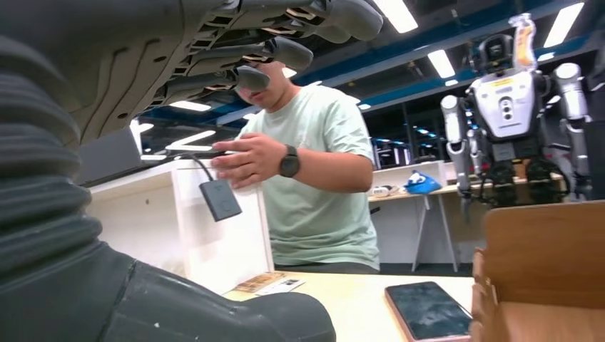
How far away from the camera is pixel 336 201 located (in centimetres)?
90.7

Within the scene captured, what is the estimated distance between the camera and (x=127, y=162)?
584 millimetres
